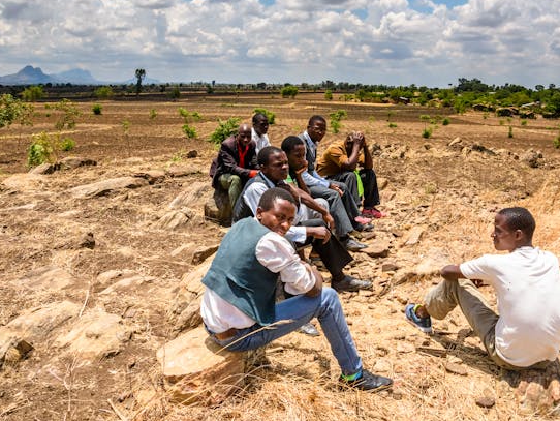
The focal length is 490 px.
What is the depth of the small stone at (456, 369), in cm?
359.2
